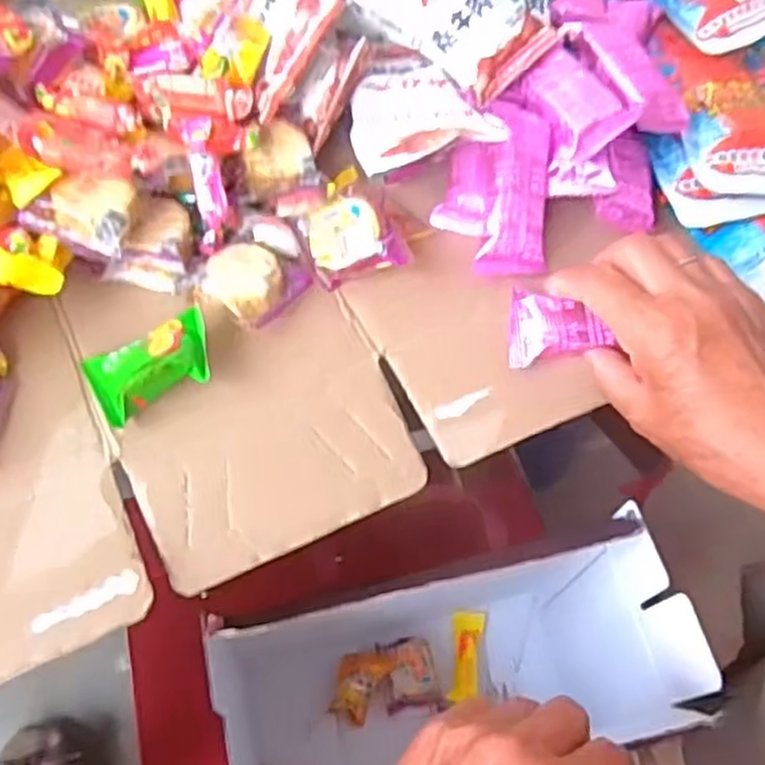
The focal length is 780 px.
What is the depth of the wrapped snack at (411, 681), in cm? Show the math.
Opposite edges: (407, 637), (415, 707)
Physical size ≈ 5.7 cm
Apparent size = √((415 - 407)² + (707 - 637)²) = 70 px
Depth = focal length · physical size / apparent size = 780 · 5.7 / 70 = 63.5 cm
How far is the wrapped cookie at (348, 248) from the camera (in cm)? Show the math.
Opposite edges: (312, 268), (404, 236)
Physical size ≈ 5.2 cm
Apparent size = √((404 - 312)² + (268 - 236)²) = 97 px
Depth = focal length · physical size / apparent size = 780 · 5.2 / 97 = 41.8 cm
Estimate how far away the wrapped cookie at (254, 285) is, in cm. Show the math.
Opposite edges: (214, 254), (288, 305)
Physical size ≈ 4.7 cm
Apparent size = √((288 - 214)² + (305 - 254)²) = 90 px
Depth = focal length · physical size / apparent size = 780 · 4.7 / 90 = 40.7 cm
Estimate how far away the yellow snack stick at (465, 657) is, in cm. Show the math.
Opposite edges: (469, 611), (465, 700)
Physical size ≈ 7.3 cm
Apparent size = √((469 - 465)² + (700 - 611)²) = 89 px
Depth = focal length · physical size / apparent size = 780 · 7.3 / 89 = 64.0 cm
